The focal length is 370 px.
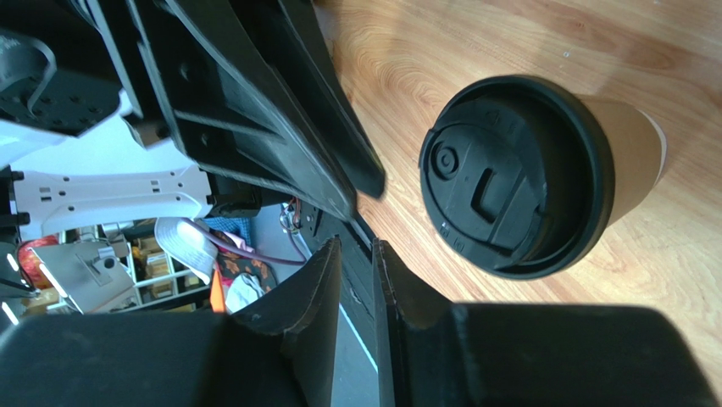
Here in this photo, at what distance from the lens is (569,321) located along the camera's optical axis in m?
0.033

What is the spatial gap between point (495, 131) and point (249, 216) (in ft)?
1.539

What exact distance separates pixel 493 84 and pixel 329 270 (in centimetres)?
10.4

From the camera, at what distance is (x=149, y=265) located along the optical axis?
4154mm

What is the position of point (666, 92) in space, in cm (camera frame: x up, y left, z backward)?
(5.3, -15.1, -17.6)

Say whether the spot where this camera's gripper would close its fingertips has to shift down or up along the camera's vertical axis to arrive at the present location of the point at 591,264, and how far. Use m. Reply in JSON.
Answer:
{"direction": "down", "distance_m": 0.021}

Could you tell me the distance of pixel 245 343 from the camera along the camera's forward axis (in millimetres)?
39

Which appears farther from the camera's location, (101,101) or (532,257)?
(101,101)

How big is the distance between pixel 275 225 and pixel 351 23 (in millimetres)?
437

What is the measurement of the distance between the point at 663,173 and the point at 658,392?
205mm

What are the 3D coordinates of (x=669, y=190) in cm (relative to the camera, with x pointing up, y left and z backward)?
(0.5, -15.8, -18.3)

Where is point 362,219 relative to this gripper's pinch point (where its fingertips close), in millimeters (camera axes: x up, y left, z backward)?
(-5, -7, -300)

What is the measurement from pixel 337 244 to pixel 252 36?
0.087m

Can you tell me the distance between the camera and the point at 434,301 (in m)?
0.082

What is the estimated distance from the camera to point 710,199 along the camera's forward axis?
0.170 metres

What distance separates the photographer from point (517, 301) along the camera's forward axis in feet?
0.898

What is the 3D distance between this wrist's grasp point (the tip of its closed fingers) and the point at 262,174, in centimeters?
4.8

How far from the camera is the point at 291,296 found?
0.282ft

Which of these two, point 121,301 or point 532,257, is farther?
point 121,301

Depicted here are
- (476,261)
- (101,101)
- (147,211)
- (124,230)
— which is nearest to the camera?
(476,261)

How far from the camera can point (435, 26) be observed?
0.962 ft

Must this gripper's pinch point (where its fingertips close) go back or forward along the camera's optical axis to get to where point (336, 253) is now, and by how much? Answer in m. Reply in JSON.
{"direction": "back", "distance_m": 0.025}

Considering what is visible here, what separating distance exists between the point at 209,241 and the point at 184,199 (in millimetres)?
497

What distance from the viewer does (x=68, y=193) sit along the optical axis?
0.390 metres

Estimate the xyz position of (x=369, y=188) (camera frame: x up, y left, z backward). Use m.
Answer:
(0.005, -0.005, -0.145)

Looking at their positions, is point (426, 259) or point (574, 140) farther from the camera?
point (426, 259)

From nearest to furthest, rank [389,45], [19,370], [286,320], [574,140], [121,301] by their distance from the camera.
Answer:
[19,370] < [286,320] < [574,140] < [389,45] < [121,301]
